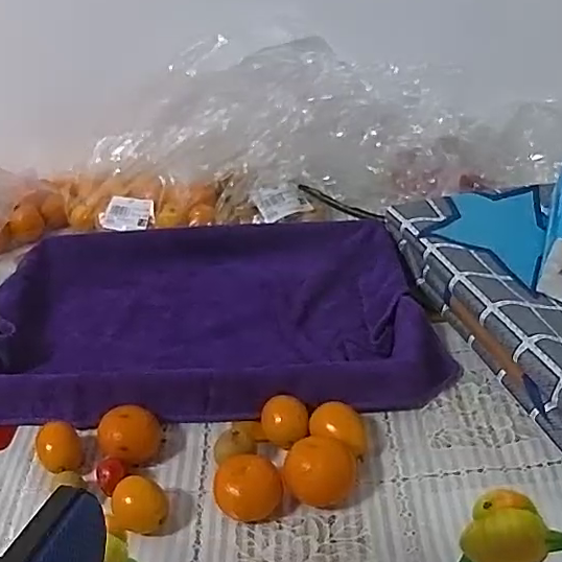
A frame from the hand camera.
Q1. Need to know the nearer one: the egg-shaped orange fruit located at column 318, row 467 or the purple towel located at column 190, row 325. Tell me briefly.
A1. The egg-shaped orange fruit is closest.

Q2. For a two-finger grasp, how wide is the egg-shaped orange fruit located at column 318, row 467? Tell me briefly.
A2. Around 4.2 cm across.

